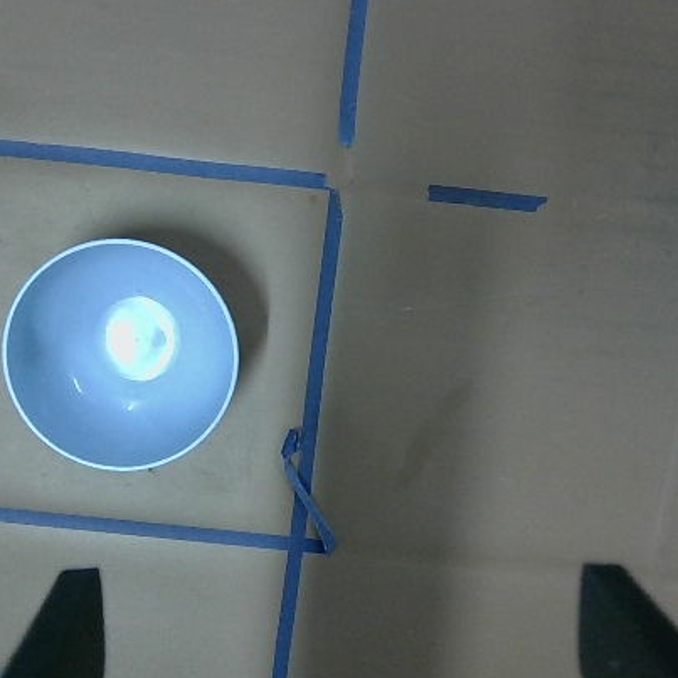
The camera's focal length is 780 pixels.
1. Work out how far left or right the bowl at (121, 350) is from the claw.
Left: 11.6 centimeters.
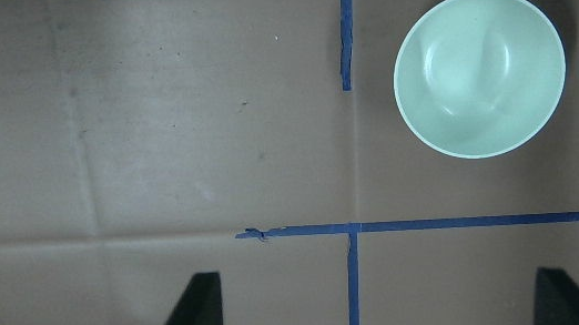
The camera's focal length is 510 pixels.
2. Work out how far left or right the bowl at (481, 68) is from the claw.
Right: 11.4 centimeters.
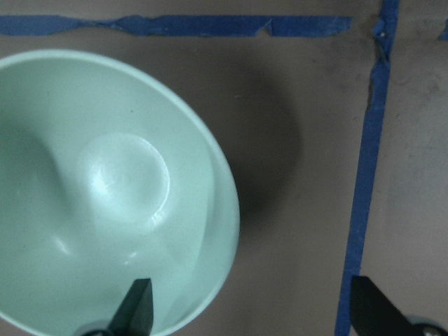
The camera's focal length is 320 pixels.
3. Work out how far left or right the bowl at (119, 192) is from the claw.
Left: 7.3 centimeters.
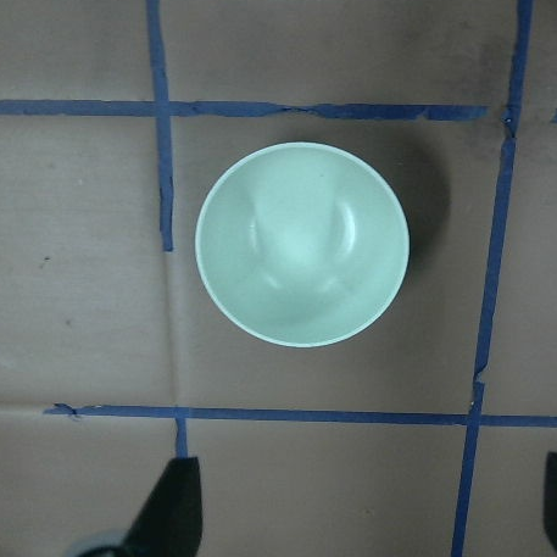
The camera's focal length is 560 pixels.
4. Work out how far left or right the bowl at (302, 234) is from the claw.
Left: 3.0 centimeters.
